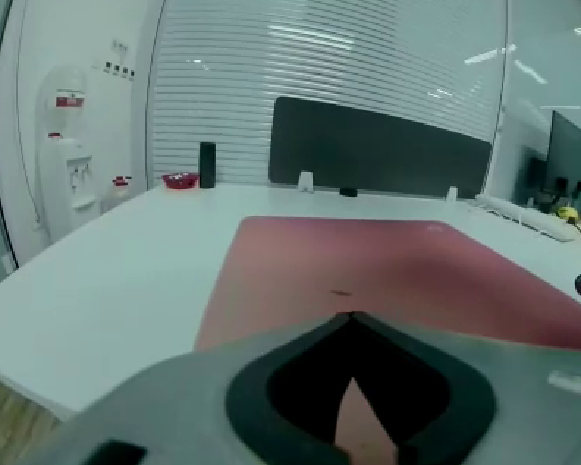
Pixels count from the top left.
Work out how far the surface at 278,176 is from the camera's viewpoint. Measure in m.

The surface at 278,176 sits 0.611 meters from the camera.

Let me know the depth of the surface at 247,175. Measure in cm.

The distance between the lens and the surface at 247,175 is 63.9 centimeters.

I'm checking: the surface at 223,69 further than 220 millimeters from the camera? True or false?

True.

